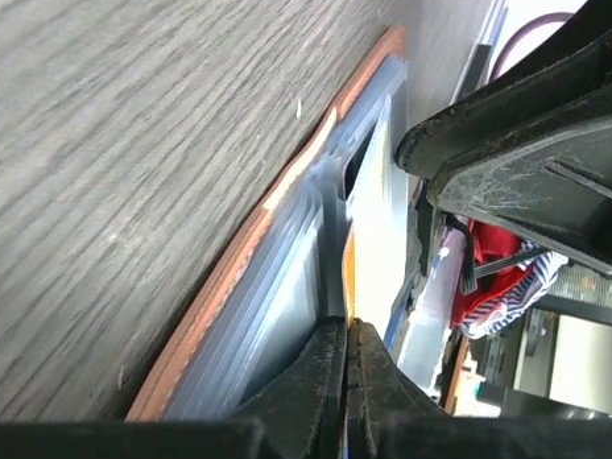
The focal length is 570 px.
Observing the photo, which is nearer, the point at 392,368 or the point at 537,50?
the point at 392,368

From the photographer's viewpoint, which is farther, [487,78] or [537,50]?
[487,78]

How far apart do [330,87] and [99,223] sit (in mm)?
86

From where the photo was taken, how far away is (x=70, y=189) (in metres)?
0.07

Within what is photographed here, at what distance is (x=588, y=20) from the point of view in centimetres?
18.7

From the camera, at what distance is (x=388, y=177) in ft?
0.57

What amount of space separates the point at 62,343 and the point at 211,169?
1.51 inches

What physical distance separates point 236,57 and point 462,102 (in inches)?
3.98

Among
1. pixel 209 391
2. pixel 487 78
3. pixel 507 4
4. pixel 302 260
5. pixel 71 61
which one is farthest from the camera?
pixel 507 4

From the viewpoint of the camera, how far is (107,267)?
0.08 metres

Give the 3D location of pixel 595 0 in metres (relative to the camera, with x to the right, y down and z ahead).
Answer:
(0.099, -0.078, 0.190)

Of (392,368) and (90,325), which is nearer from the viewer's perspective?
(90,325)

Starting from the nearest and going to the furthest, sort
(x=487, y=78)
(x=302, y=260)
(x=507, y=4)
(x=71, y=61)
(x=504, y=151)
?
(x=71, y=61), (x=302, y=260), (x=504, y=151), (x=487, y=78), (x=507, y=4)

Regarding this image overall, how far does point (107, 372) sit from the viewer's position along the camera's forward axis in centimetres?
8.2

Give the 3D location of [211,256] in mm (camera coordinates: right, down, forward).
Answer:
(-17, 5, 104)

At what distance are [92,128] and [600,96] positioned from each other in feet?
0.48

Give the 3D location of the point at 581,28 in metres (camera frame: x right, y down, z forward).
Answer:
(0.092, -0.067, 0.187)

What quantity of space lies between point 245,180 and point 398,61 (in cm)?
9.3

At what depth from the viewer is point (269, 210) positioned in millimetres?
118

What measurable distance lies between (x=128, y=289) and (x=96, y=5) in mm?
37

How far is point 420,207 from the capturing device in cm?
31.9

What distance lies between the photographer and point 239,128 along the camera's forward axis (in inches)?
4.12

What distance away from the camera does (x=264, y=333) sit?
10.6 cm
